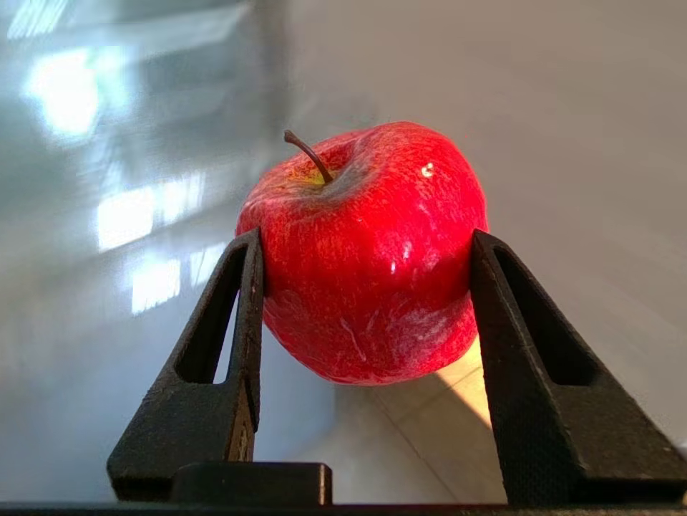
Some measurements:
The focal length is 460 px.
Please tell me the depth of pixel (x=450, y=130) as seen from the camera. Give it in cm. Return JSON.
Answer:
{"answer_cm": 40.1}
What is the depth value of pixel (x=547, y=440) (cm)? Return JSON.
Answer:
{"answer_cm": 6.9}
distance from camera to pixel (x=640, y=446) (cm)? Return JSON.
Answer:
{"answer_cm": 6.4}
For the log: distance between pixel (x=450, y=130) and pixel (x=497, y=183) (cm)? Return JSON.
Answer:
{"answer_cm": 6.2}
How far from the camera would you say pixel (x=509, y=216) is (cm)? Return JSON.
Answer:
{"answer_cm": 38.9}
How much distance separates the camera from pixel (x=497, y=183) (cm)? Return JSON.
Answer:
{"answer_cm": 38.5}
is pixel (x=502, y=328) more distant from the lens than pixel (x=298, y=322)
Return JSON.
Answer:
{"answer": false}
